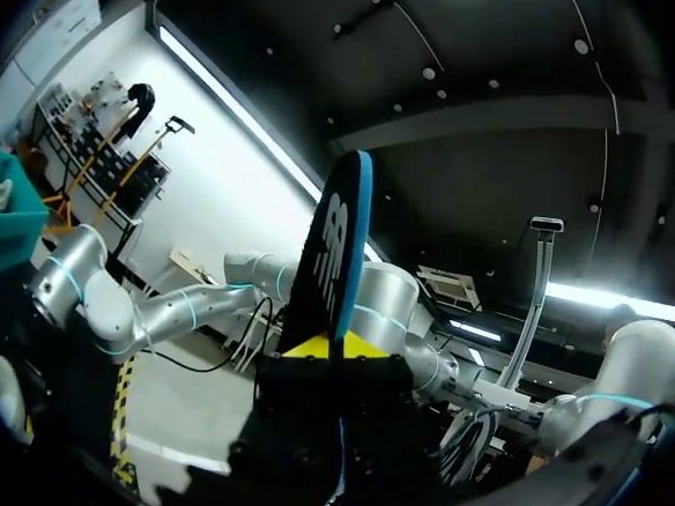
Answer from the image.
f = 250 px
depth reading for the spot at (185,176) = 2.38 metres
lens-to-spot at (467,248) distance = 3.39 metres
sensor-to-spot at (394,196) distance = 3.49 metres
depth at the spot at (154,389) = 1.16 metres
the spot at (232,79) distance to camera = 2.16 metres
